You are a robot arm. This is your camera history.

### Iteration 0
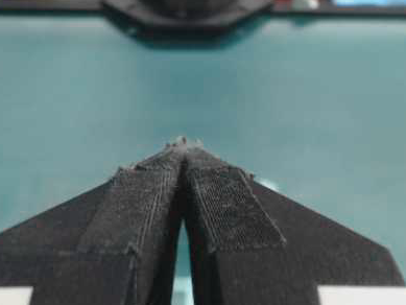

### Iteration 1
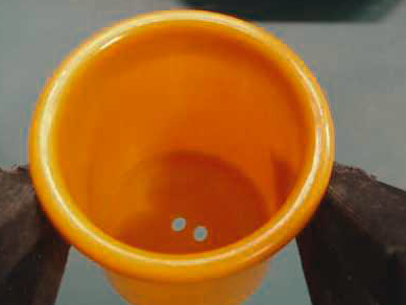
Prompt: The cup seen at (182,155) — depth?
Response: ~160 mm

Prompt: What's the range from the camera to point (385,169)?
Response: ~210 mm

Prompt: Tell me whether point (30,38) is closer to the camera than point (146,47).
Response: no

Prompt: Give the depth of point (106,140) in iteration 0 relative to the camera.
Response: ~628 mm

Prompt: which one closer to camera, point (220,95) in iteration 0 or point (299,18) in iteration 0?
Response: point (220,95) in iteration 0

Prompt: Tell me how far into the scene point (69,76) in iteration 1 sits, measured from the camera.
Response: ~126 mm

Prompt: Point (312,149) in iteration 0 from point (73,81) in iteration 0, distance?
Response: ~280 mm

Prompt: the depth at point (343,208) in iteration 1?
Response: ~107 mm

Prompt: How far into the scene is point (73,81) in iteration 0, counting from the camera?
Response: ~734 mm

